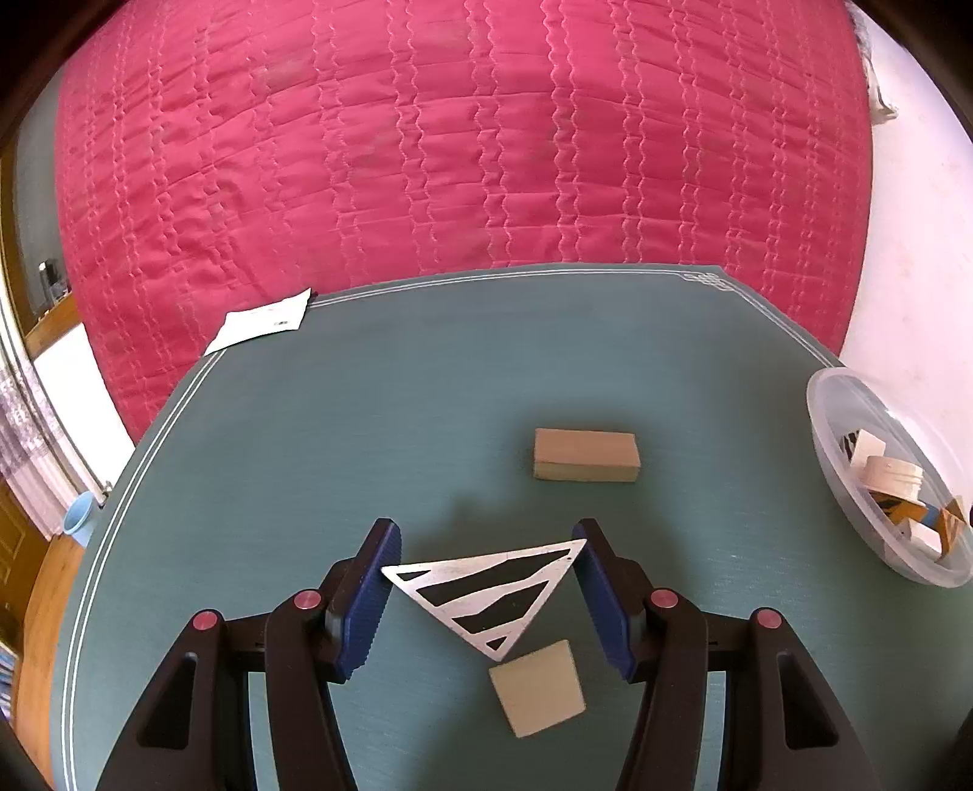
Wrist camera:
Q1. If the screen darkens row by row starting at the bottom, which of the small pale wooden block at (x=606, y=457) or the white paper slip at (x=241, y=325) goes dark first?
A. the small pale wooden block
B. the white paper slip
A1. A. the small pale wooden block

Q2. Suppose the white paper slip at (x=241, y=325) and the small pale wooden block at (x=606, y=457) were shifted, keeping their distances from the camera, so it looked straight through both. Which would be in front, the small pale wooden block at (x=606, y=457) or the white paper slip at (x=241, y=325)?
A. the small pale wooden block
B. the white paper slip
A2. A. the small pale wooden block

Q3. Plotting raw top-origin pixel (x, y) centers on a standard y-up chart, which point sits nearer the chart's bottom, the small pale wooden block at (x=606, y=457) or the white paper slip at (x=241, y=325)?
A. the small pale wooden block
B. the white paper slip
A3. B. the white paper slip

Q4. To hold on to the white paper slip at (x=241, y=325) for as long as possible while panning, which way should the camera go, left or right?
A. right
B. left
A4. B. left

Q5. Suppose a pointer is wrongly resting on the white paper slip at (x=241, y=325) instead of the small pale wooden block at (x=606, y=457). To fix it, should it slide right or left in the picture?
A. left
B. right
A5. B. right

